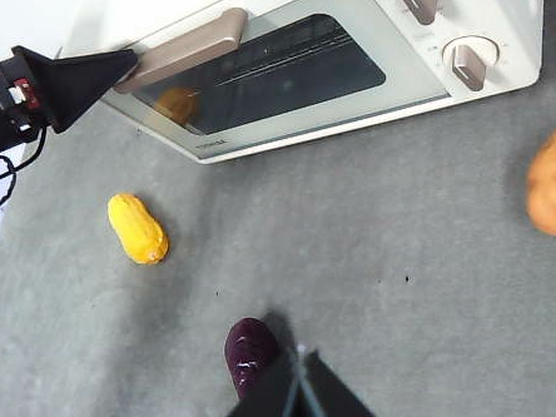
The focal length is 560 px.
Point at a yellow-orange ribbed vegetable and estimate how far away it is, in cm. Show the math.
Position in the image: (145, 243)
Edge pixels: (121, 239), (152, 218)
Span in the image = √((152 - 121)² + (239 - 218)²) = 37 px
Actual span ≈ 4.2 cm
Distance = focal length · actual span / span in the image = 560 · 4.2 / 37 = 63.6 cm
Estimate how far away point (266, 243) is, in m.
0.558
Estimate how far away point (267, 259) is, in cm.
55.0
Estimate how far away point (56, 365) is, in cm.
71.3
